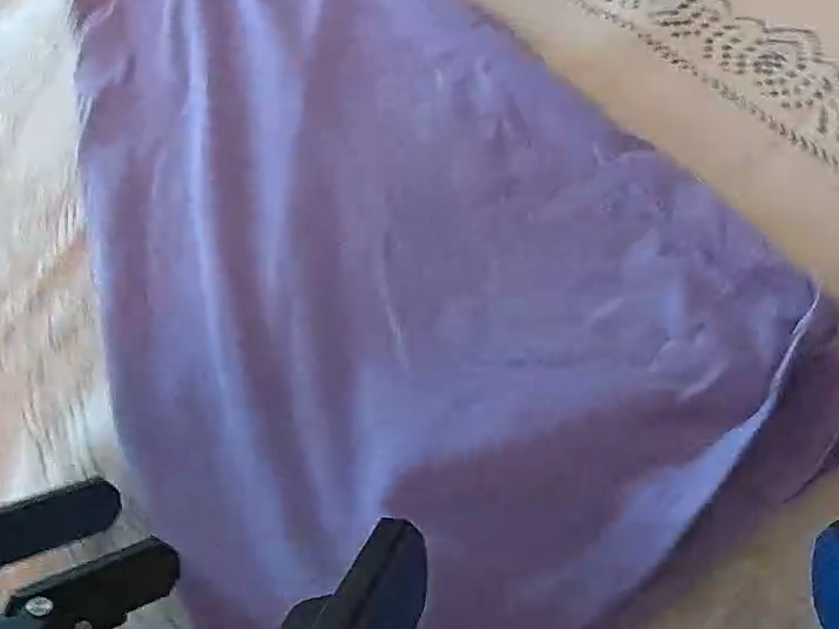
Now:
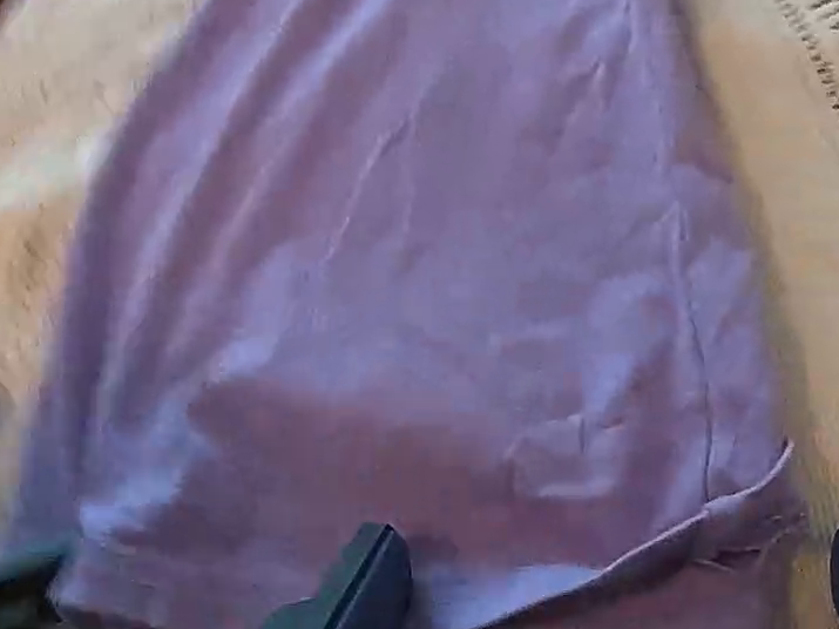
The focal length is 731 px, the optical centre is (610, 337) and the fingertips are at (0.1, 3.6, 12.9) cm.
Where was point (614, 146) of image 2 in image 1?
[560, 168]
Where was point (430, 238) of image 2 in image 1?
[477, 299]
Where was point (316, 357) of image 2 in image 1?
[460, 418]
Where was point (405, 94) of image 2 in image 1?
[368, 215]
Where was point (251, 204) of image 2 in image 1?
[305, 355]
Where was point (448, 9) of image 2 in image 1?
[348, 137]
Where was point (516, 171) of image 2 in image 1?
[501, 223]
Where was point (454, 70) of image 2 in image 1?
[395, 178]
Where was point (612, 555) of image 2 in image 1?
[757, 405]
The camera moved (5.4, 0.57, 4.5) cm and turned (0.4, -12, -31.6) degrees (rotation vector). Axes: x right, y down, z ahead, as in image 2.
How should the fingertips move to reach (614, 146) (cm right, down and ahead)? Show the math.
In image 1: (560, 168)
Lens distortion: small
With the camera's turn undone = (560, 168) rotated by (-0.4, 12, 31.6) degrees = (803, 210)
Shift in x = 803 − 614 = 189 px
Pixels from centre = 803 − 610 = 193 px
Depth = (focal length × move right − pixels from centre × move ahead) ÷ shift = (731 × 5.4 − 193 × 4.5) ÷ 189 = (3947.4 − 868.5) ÷ 189 = 3078.9 ÷ 189 = 16.3 cm
Right of the camera = (x − centre x) × depth ÷ focal length = (614 − 610) × 16.3 ÷ 731 = 0.1 cm
Down from the camera = (y − centre y) × depth ÷ focal length = (146 − 337) × 16.3 ÷ 731 = -4.3 cm
Offset = (right, down, depth) − fingertips = (0.1, -4.3, 16.3) − (0.1, 3.6, 12.9) = (0.0, -7.9, 3.4) cm
Between the fingers? no
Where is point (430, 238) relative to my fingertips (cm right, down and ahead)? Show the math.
In image 1: (477, 299)
Lens distortion: small
With the camera's turn undone = (477, 299) rotated by (-0.4, 12, 31.6) degrees = (662, 282)
Shift in x = 662 − 430 = 232 px
Pixels from centre = 662 − 610 = 52 px
Depth = (focal length × move right − pixels from centre × move ahead) ÷ shift = (731 × 5.4 − 52 × 4.5) ÷ 232 = (3947.4 − 234) ÷ 232 = 3713.4 ÷ 232 = 16.0 cm
Right of the camera ≈ -4.1 cm
Down from the camera ≈ -2.2 cm
Offset = (right, down, depth) − fingertips = (-4.1, -2.2, 16.0) − (0.1, 3.6, 12.9) = (-4.2, -5.8, 3.1) cm
Between the fingers? no
